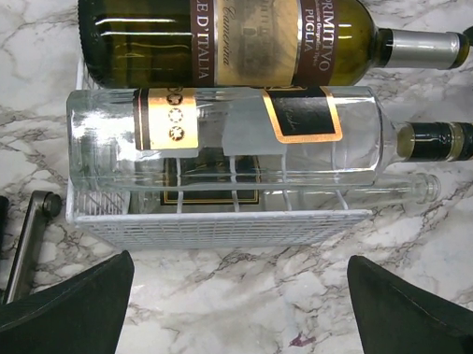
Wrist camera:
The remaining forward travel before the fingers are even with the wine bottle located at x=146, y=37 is 16.1 cm.
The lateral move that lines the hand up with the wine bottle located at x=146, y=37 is 6.5 cm left.
